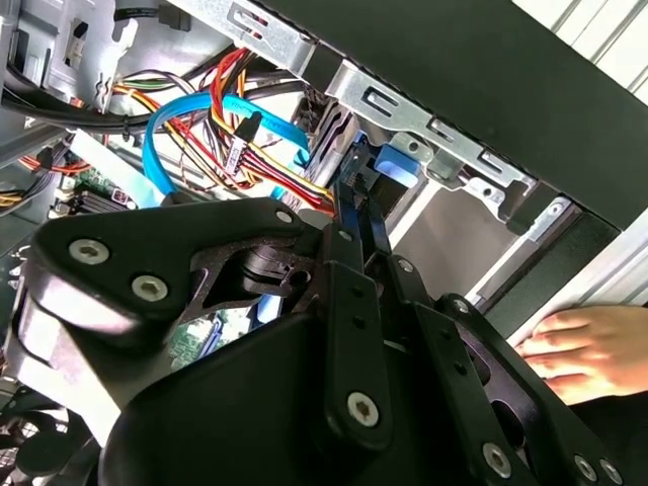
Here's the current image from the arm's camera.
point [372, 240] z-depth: 0.134 m
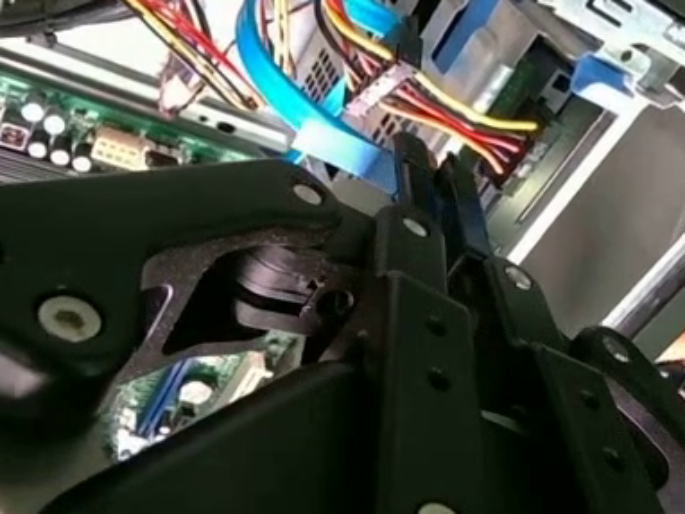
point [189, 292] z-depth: 0.100 m
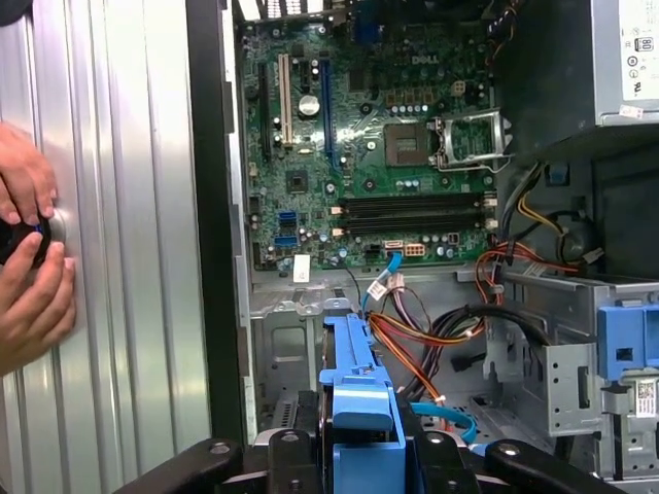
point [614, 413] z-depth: 0.262 m
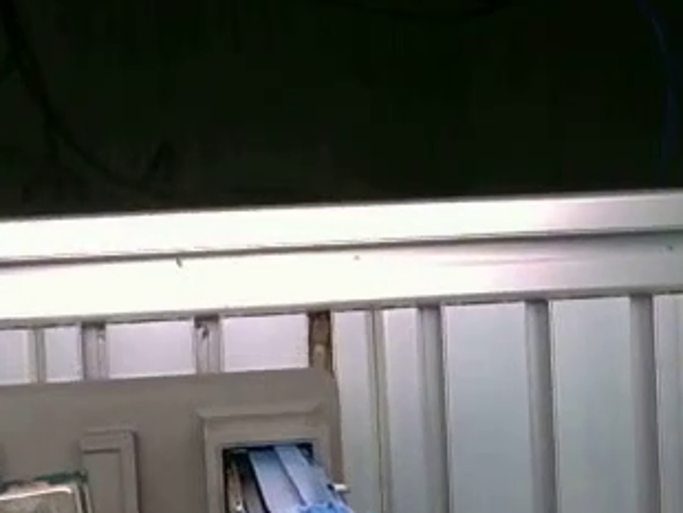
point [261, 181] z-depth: 1.141 m
